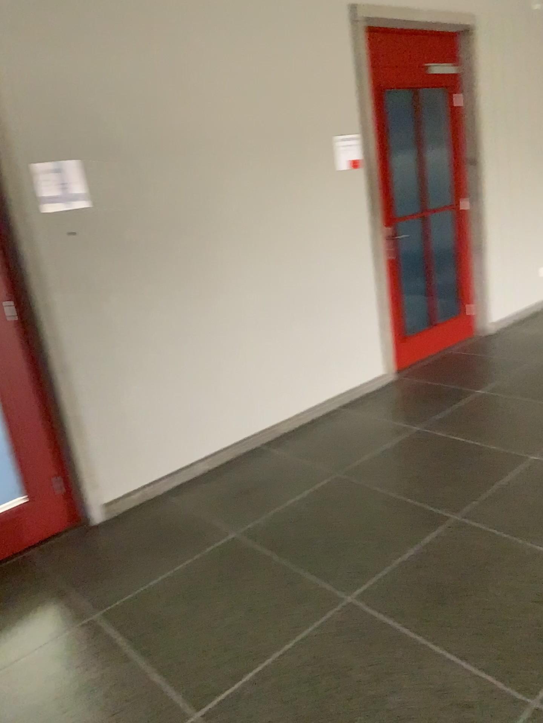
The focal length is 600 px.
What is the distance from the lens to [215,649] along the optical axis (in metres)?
2.02

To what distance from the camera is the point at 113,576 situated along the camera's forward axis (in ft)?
8.19

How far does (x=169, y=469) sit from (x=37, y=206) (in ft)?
4.91

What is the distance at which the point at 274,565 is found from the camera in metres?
2.42

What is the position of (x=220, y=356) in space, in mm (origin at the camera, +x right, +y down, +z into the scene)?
(-282, 13, 3418)

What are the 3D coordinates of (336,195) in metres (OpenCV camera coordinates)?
(0.43, -1.03, 3.90)

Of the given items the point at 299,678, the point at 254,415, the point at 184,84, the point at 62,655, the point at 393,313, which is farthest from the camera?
the point at 393,313

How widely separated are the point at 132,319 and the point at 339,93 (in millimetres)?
1992

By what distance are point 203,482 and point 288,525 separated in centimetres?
71

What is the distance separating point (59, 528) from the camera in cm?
290

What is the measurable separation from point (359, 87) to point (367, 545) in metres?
2.86

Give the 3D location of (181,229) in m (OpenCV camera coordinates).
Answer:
(-0.47, -0.65, 3.15)

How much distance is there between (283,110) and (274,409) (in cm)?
178

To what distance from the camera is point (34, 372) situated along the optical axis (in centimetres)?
278

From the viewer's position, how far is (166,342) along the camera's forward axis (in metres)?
3.17

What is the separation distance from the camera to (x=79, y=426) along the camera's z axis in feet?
9.51

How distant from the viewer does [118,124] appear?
9.37ft

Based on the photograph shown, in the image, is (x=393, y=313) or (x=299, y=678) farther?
(x=393, y=313)

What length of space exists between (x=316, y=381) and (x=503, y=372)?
4.42 feet

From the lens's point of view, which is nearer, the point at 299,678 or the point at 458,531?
the point at 299,678

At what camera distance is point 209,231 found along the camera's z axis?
3270mm

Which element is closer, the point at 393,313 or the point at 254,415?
the point at 254,415

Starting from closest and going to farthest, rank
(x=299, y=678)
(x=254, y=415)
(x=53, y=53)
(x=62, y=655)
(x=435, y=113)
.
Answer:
(x=299, y=678), (x=62, y=655), (x=53, y=53), (x=254, y=415), (x=435, y=113)
